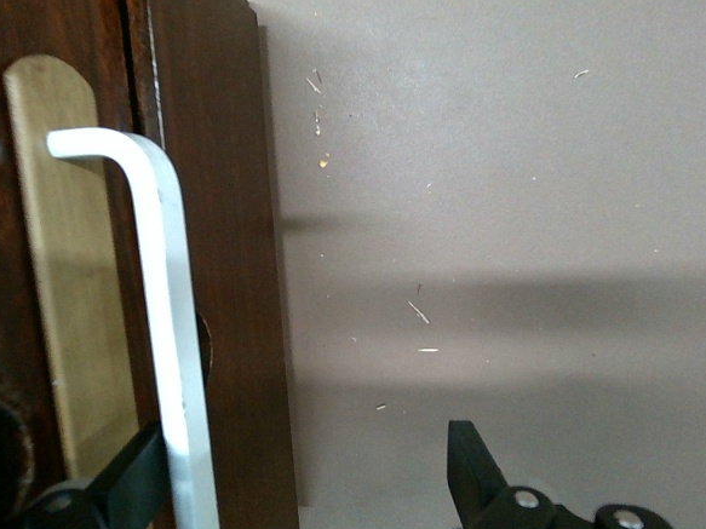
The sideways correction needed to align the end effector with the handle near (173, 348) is 3 cm to the left.
